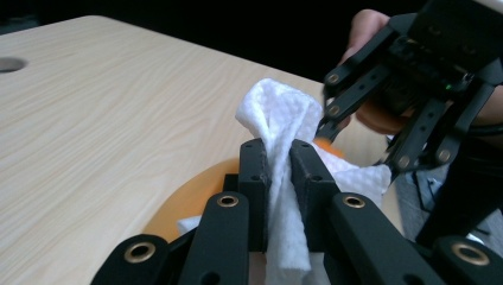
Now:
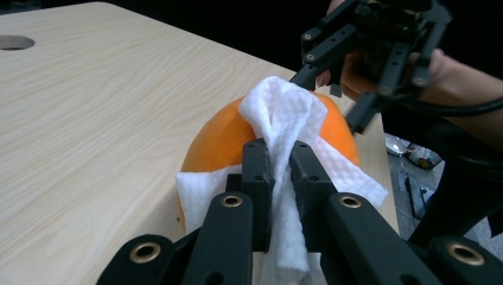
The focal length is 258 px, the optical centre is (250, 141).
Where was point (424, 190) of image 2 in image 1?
[431, 182]
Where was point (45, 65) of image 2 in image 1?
[38, 86]
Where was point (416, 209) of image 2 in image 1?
[425, 202]
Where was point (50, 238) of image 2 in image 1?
[44, 269]
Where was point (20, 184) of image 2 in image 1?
[13, 214]
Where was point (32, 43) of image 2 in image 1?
[23, 64]
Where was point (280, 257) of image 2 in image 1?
moved
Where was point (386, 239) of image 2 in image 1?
on the gripper
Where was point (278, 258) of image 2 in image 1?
moved
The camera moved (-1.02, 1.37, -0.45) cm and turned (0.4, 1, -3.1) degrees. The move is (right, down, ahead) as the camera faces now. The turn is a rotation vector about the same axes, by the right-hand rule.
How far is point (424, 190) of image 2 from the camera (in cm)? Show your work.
Match in image 1: (431, 182)
Lens distortion: small
With the camera's turn undone = (431, 182) rotated by (-0.4, -1, 3.1) degrees = (422, 193)
Parallax in y = 193 − 190 = 3 px, too small to triangulate
Depth by eye ≈ 136.5 cm
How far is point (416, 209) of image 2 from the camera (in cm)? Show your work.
Match in image 1: (425, 202)
Lens distortion: small
With the camera's turn undone = (425, 202) rotated by (-0.4, -1, 3.1) degrees = (415, 212)
Parallax in y = 212 − 209 = 3 px, too small to triangulate
Depth by eye ≈ 124.6 cm
